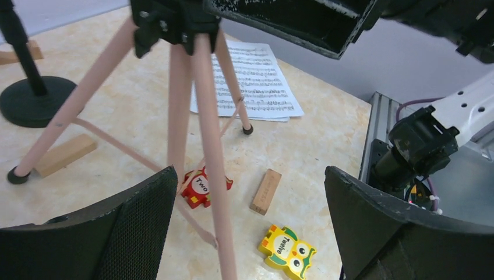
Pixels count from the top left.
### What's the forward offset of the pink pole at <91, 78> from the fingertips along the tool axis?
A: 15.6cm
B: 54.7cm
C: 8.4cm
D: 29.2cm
C

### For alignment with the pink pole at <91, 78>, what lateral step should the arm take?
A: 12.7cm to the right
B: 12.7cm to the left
B

